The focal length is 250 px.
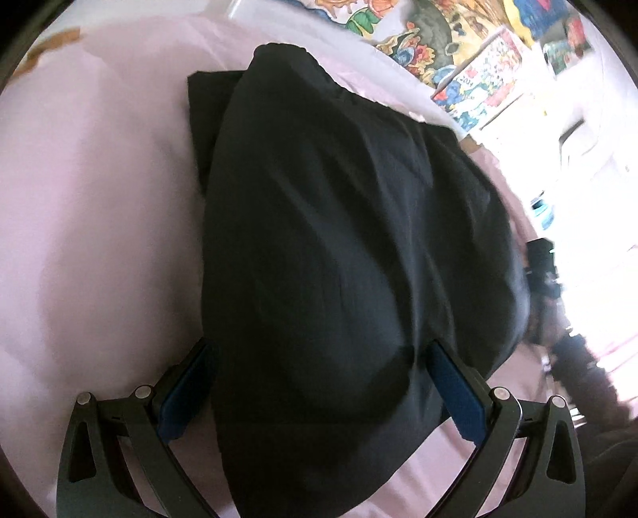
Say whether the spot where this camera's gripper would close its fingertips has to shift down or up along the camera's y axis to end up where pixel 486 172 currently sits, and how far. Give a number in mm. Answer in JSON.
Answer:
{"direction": "up", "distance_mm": 309}

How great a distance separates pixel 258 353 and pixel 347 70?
19.88 inches

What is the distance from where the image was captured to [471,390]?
0.065 meters

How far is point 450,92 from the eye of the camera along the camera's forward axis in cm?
49.2

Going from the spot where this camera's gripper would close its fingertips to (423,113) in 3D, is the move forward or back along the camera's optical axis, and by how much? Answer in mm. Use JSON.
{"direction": "forward", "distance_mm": 436}

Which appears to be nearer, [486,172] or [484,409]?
[484,409]

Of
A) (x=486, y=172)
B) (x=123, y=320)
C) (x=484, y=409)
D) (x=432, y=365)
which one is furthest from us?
(x=486, y=172)

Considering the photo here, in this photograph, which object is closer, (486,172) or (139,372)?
(139,372)

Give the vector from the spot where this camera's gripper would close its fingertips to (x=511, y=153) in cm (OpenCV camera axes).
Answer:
(91.5, -57.7, 66.7)

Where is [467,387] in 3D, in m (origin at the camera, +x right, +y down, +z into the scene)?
(0.052, 0.043, 0.067)

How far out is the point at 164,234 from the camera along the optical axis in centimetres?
9.8

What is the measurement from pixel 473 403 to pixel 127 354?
13.1cm

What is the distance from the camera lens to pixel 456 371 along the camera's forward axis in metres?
0.078

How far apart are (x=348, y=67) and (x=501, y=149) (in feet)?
2.746

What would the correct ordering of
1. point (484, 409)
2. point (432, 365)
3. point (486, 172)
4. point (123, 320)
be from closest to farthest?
point (484, 409), point (123, 320), point (432, 365), point (486, 172)

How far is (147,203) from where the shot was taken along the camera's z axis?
9.4 cm

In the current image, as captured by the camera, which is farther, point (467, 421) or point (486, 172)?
point (486, 172)

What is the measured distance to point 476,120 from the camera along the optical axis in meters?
0.599

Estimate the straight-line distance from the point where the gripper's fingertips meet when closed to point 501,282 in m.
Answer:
0.142

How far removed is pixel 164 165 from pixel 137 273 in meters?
0.062

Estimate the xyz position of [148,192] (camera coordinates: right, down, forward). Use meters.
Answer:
(-0.085, -0.037, 0.095)

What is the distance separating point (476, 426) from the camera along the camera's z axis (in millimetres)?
54

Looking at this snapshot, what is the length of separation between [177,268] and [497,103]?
963mm

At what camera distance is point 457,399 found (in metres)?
0.072

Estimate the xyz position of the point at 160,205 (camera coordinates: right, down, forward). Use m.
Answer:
(-0.079, -0.030, 0.099)

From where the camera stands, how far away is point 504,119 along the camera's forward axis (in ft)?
1.943

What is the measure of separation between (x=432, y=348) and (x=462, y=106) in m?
0.800
